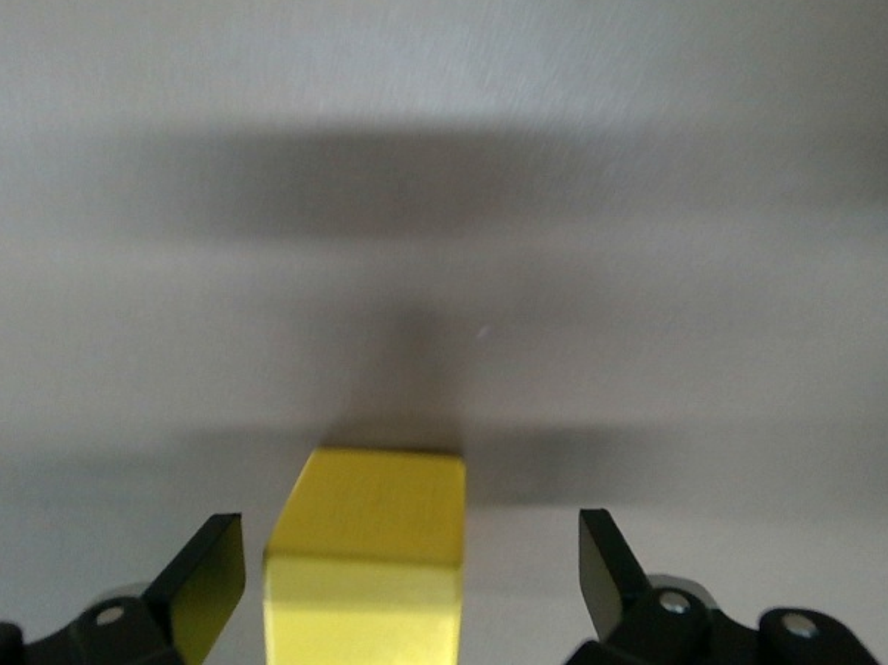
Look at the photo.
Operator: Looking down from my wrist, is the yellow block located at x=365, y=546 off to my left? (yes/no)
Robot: Yes
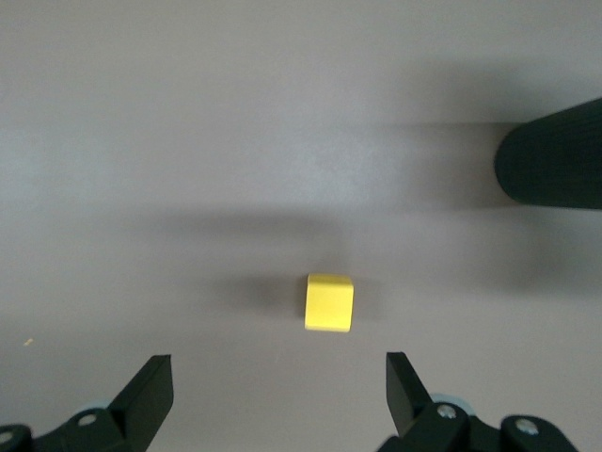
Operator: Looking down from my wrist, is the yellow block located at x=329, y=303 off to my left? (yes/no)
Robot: No
